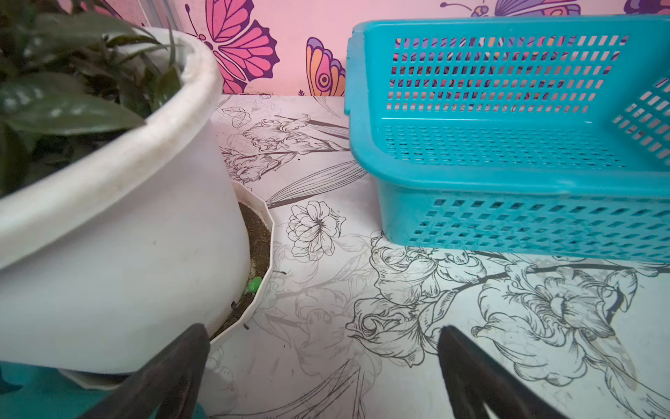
Identify whether the end effector should move up or down in the wrist image to point at the teal perforated plastic basket at column 510, row 134.
1) up
2) down
=> 1) up
How far ahead of the fingertips is the teal perforated plastic basket at column 510, row 134, measured along the gripper's pointing direction?
1) 243 millimeters
2) 50 millimeters
3) 111 millimeters
4) 534 millimeters
=> 1) 243 millimeters
Q: lateral offset of the teal perforated plastic basket at column 510, row 134 from the end effector's fingertips.
1) right: 239 millimeters
2) left: 239 millimeters
=> 1) right: 239 millimeters
